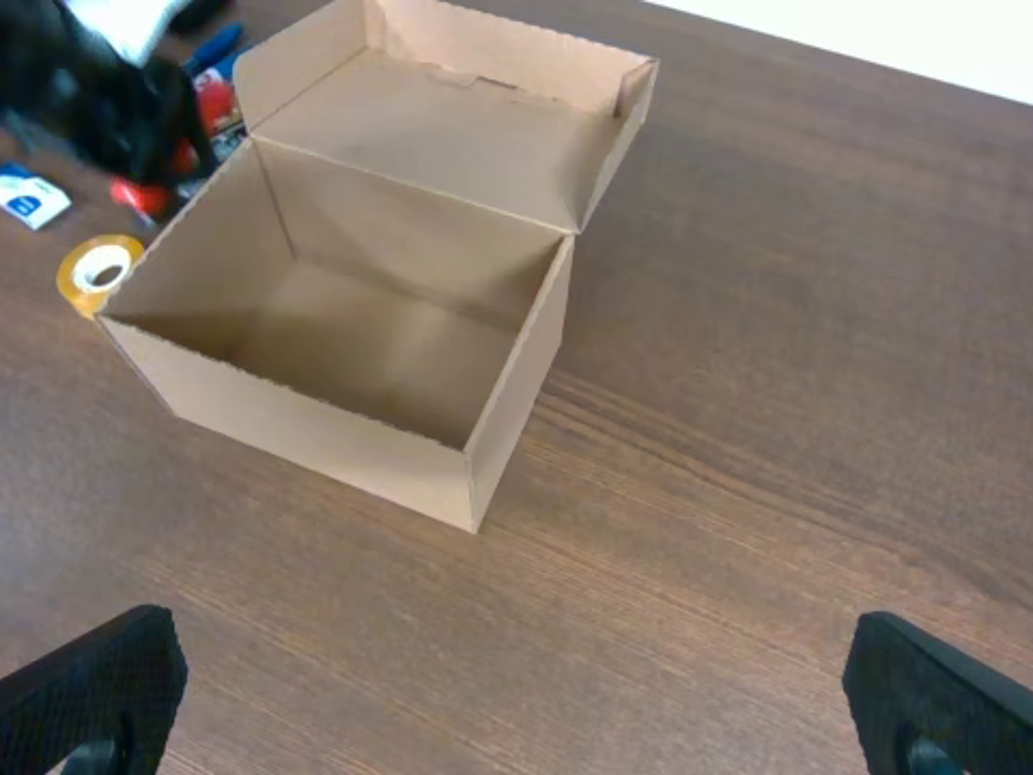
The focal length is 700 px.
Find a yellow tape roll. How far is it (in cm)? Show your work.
Position in the image: (100, 261)
Opposite edges: (68, 300), (124, 234)
Apparent span = √((124 - 68)² + (300 - 234)²) = 87 px
Physical span ≈ 5.4 cm
Distance from the camera = focal length × physical span / apparent span = 700 × 5.4 / 87 = 43.4 cm
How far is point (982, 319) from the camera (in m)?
0.450
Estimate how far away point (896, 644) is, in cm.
8.4
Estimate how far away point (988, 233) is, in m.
0.487
